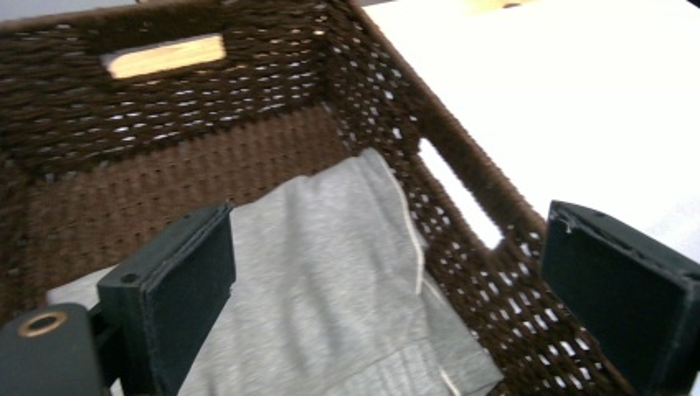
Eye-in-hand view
What's the camera's distance to the surface at (626, 342)?
0.071 m
what depth is the surface at (202, 94) at
0.291 m
Is the surface at (553, 68) at a shallower depth than the surface at (350, 48)?
no
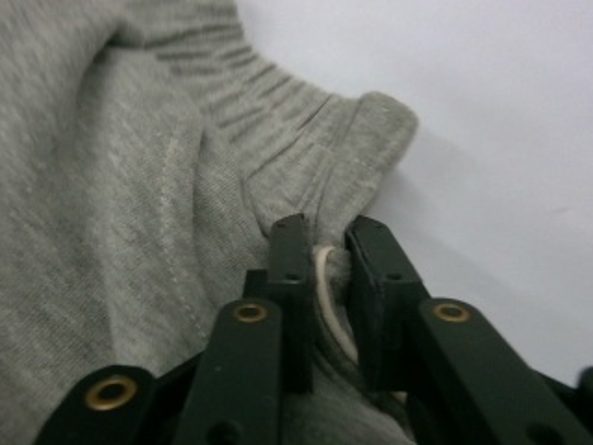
What's the camera's distance to the surface at (440, 97)?
0.137 m
what depth is the surface at (260, 368) at
0.057 m
Is the surface at (454, 330) at a shallower depth than the surface at (210, 151)?
yes
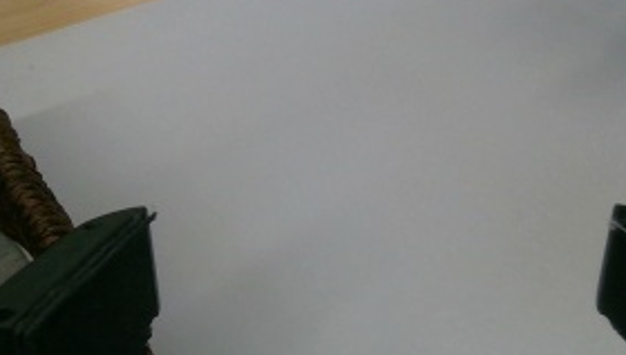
What's the camera's distance to the surface at (21, 85)?
0.316 m
what depth is the surface at (441, 266) at
0.257 m
Is the surface at (224, 32) at a shallower depth than the surface at (448, 298)?
no
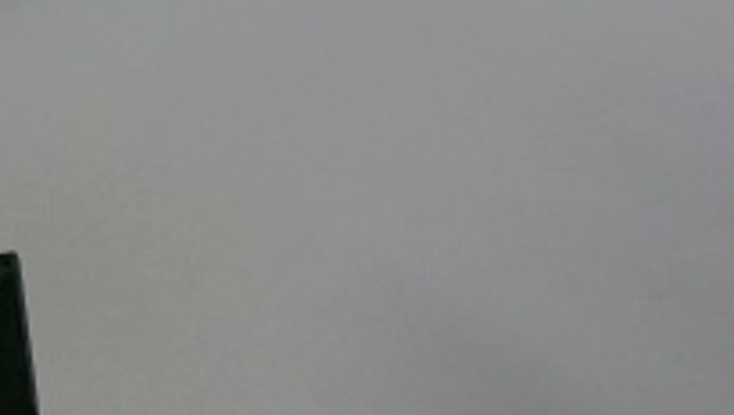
What's the camera's distance to the surface at (528, 166)?
0.254 m
what depth is the surface at (187, 252) at
0.253 m
Is the surface at (16, 395) at a shallower depth than the surface at (599, 220)?
yes
